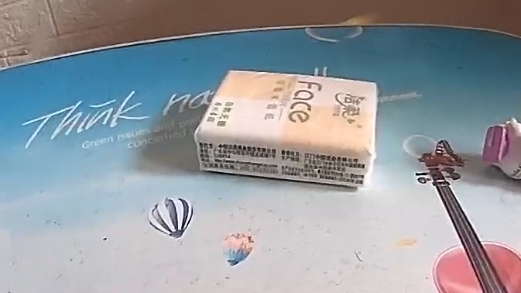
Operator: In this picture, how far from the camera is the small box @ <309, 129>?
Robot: The small box @ <309, 129> sits about 0.165 m away.
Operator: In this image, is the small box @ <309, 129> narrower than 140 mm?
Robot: Yes.
